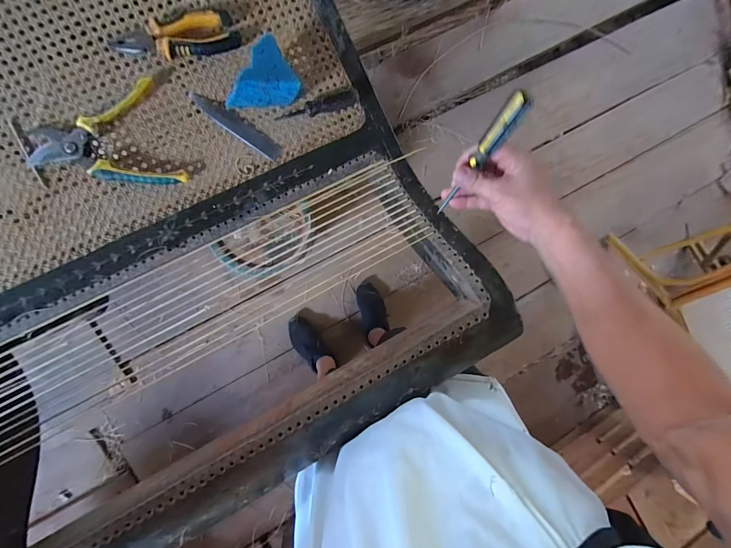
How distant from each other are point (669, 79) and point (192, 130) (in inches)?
81.32

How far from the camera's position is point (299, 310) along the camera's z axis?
4.046 ft

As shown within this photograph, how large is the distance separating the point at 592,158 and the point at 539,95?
0.372m

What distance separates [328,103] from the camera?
1.563 ft

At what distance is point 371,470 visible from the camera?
30.8cm

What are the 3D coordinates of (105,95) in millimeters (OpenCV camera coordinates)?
(-352, -242, 431)

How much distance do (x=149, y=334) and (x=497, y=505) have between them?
1327mm

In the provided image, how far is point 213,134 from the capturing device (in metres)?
0.468

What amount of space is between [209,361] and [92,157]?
3.110 ft

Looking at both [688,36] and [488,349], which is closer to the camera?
[488,349]

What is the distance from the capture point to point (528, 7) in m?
1.344

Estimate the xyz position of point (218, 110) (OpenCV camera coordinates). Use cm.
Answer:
(-21.4, -23.8, 46.4)

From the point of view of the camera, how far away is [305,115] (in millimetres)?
487

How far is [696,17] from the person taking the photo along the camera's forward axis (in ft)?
4.722

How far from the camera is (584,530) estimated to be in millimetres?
249

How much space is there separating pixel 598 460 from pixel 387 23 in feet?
6.176

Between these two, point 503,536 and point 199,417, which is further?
point 199,417

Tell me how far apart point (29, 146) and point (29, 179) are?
0.042 m

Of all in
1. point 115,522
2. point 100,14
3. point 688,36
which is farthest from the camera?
point 688,36

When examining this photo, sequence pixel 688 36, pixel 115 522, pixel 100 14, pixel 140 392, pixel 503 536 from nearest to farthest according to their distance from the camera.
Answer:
pixel 503 536 → pixel 115 522 → pixel 100 14 → pixel 140 392 → pixel 688 36

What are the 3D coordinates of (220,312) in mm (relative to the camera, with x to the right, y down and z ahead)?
(-560, 147, 1232)

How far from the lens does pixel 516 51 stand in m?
1.401

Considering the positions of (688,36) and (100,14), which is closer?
(100,14)
